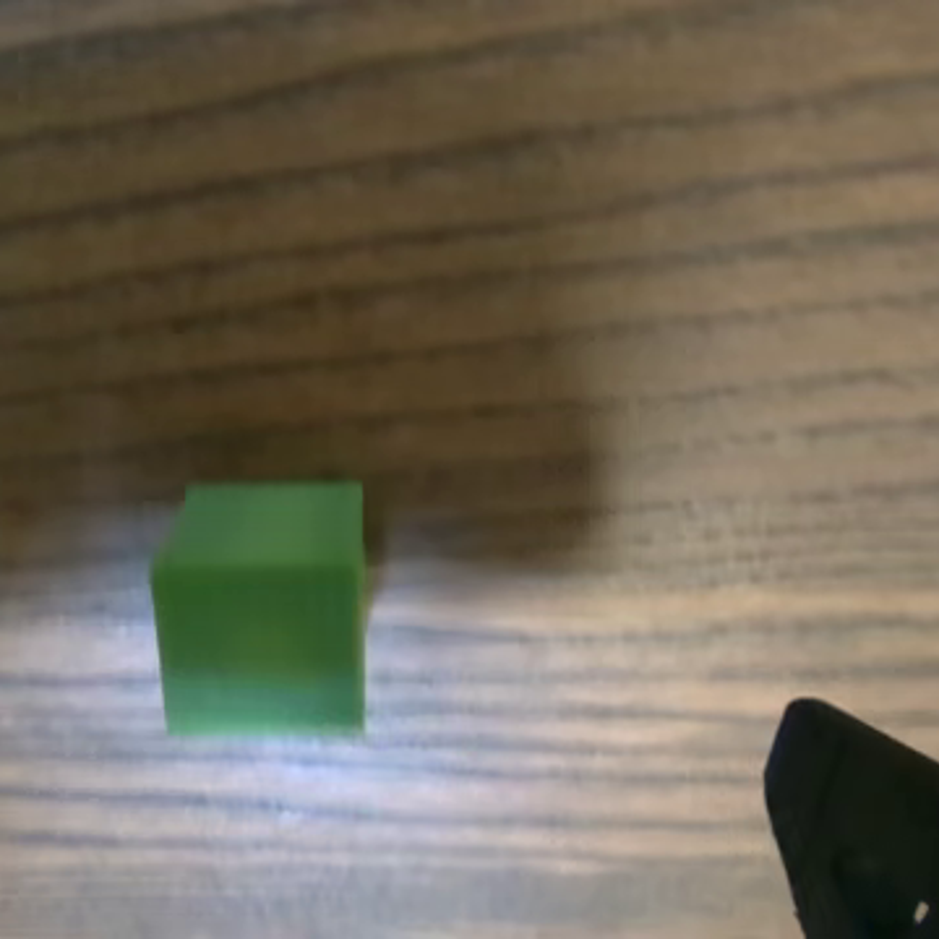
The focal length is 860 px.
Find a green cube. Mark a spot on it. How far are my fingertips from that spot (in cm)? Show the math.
Where the fingertips would meet: pixel (350, 741), depth ≈ 9.9 cm
Green cube: pixel (267, 606), depth ≈ 10.7 cm
Ahead = object depth - fingertip depth = 10.7 - 9.9 = 0.8 cm
Right of the fingertips ≈ -1.0 cm
Down from the fingertips ≈ -1.5 cm
Straight-line distance = sqrt(ahead^2 + right^2 + down^2) = sqrt(0.8^2 + (-1.0)^2 + (-1.5)^2) = 2.0 cm
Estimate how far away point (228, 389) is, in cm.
12.9
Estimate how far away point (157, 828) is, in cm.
15.2
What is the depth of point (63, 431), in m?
0.132
